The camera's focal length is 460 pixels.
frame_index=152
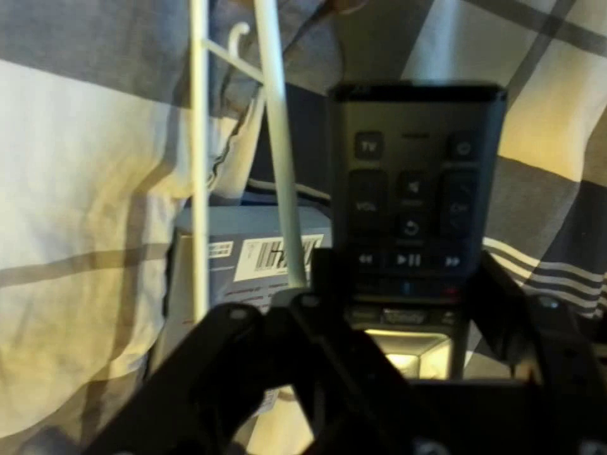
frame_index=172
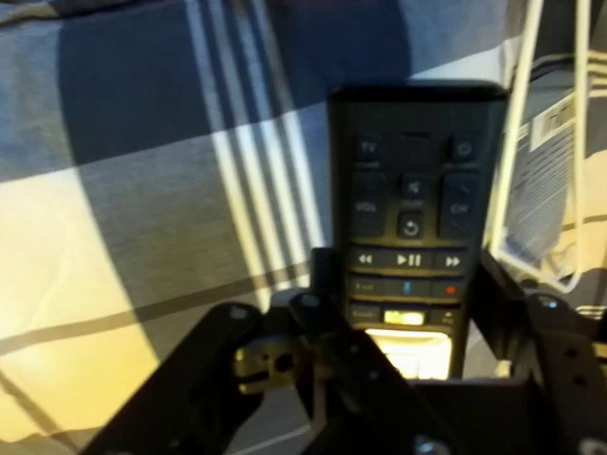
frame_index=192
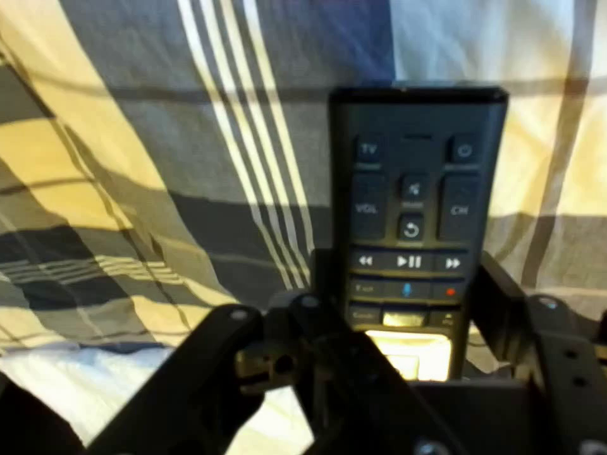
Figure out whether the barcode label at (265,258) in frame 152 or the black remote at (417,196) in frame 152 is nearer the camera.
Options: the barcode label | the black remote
the black remote
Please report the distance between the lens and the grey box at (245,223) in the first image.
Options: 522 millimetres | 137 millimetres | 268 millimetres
268 millimetres
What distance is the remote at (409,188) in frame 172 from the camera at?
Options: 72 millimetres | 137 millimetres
137 millimetres
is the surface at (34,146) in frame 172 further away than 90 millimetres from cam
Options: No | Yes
Yes
